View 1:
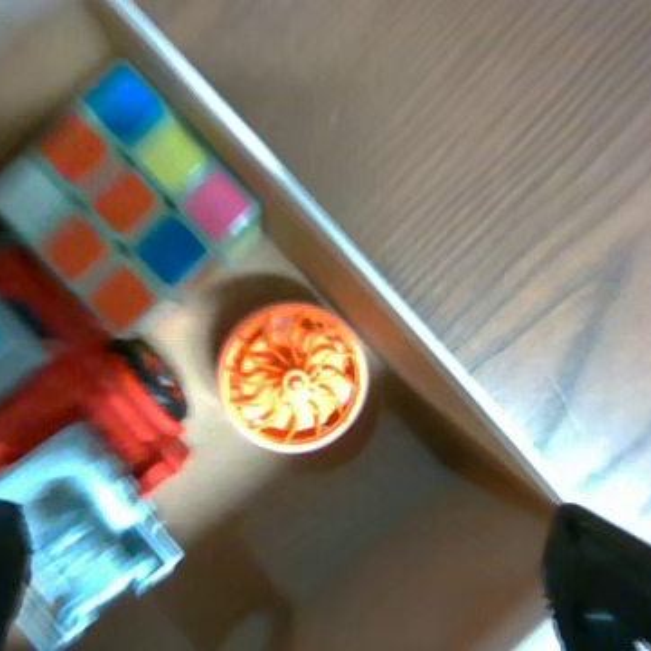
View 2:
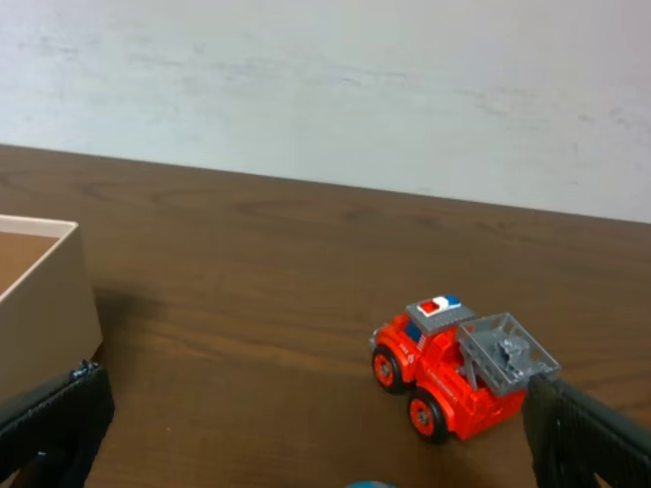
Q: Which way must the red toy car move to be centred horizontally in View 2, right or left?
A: left
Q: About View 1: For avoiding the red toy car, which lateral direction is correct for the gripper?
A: right
